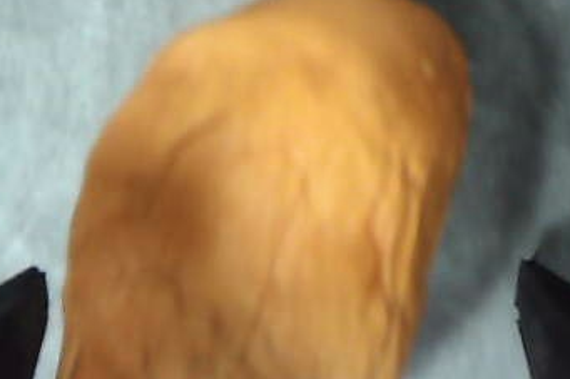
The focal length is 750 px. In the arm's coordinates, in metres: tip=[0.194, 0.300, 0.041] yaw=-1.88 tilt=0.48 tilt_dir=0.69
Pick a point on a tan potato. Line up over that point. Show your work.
Tan potato: pixel (261, 211)
Where the gripper would land: (286, 290)
Error right in the picture: about 0.009 m, ignoring height (the point only appears left of the landing spot because of the viewpoint)
Error up in the picture: about 0.022 m
Picture right, in the arm's axes = (cos(yaw), sin(yaw)) = (cos(-1.88), sin(-1.88)) = (-0.304, -0.953)
Picture up, in the arm's axes = (-sin(yaw), cos(yaw)) = (0.953, -0.304)
Move = error right * picture right + error up * picture up = 0.009 * (-0.304, -0.953) + 0.022 * (0.953, -0.304) = (0.018, -0.015) m
Target = tip + move = (0.194, 0.300) + (0.018, -0.015) = (0.212, 0.285) m
Length of the move = sqrt(0.018^2 + (-0.015)^2) = 0.023 m
Lined up before moving (within 0.02 m)? 0.023 >= 0.02, so no
